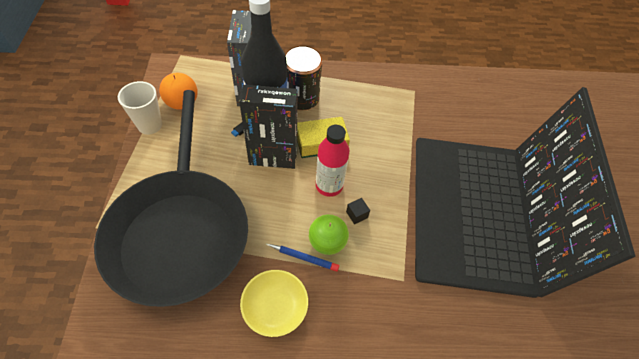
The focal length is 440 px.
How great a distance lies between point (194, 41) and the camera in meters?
2.176

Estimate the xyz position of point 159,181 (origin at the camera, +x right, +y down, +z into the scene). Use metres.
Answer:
(-0.279, 0.003, 0.765)

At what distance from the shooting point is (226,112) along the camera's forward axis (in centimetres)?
90.3

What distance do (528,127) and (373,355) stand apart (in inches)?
22.85

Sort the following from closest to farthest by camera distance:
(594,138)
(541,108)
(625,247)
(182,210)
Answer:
(625,247)
(594,138)
(182,210)
(541,108)

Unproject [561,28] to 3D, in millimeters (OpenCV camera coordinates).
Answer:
(1313, -818, 2376)

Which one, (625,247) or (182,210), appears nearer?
(625,247)

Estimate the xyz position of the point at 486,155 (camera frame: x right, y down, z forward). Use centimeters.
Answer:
(32.7, -4.7, 86.1)

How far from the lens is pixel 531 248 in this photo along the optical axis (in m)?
0.754

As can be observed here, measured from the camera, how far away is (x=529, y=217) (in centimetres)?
77.9

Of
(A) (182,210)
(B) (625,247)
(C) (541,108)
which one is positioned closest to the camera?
(B) (625,247)

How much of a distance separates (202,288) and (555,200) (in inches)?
23.34

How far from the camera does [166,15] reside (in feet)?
7.458

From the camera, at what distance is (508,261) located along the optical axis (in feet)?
2.432

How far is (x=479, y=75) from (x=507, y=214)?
37.0 centimetres

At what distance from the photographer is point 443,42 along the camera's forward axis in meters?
2.267

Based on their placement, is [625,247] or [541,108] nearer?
[625,247]

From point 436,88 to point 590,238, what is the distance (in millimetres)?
464

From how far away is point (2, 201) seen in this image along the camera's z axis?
64.91 inches

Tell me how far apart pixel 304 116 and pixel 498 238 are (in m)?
0.439

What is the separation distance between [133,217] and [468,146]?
64.3cm

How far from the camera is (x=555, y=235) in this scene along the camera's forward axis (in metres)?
0.702
